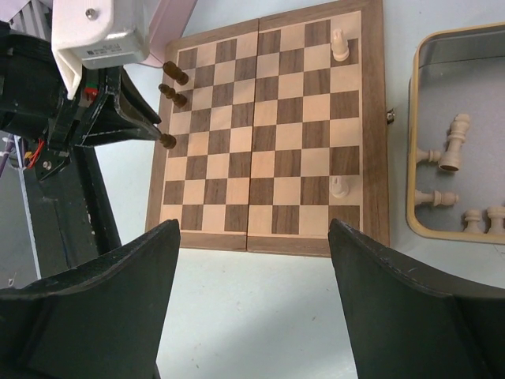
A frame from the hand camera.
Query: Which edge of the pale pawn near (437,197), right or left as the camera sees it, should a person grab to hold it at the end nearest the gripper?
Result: Left.
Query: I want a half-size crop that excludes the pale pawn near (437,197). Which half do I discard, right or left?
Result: Right.
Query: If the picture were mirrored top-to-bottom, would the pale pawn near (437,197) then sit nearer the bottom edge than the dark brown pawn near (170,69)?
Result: No.
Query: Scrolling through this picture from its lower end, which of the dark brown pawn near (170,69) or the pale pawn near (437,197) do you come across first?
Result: The pale pawn.
